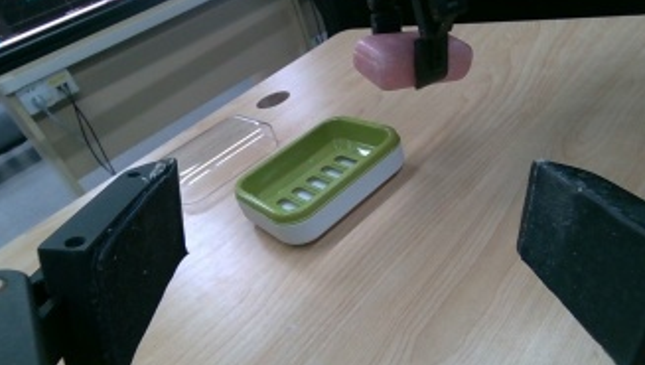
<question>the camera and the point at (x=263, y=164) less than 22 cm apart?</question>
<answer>No</answer>
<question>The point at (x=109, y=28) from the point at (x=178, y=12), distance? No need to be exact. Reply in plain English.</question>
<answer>About 26 cm, straight-line.</answer>
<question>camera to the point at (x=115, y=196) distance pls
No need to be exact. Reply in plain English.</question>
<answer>About 8 cm from the camera.</answer>
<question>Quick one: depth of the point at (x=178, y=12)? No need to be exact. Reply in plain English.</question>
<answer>Maybe 160 cm.</answer>
